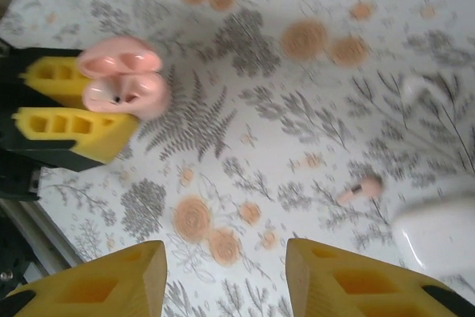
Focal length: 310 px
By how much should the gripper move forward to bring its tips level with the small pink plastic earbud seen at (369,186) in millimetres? 124 mm.
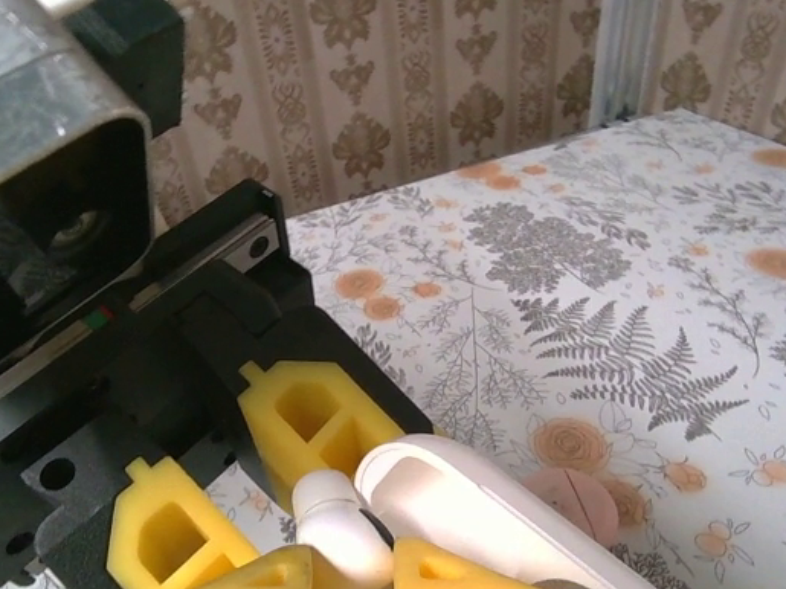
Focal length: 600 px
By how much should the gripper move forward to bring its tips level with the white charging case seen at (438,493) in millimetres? 6 mm.
